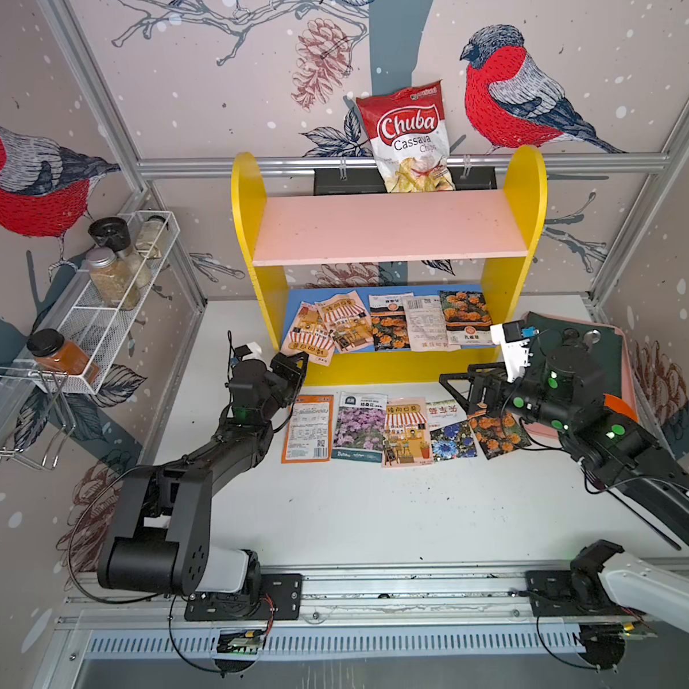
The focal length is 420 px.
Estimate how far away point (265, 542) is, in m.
0.820
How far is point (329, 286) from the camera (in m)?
1.256
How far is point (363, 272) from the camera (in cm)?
123.4
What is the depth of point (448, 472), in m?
0.904
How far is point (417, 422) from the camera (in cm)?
97.1
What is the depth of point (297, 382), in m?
0.802
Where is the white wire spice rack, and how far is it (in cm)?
(101, 308), 78.5 cm
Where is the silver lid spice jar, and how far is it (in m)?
(111, 279), 0.725 m
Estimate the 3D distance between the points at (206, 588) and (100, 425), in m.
0.494
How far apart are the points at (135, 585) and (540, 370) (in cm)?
93.2
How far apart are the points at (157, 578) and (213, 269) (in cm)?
93.1
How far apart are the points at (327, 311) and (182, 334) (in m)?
0.492
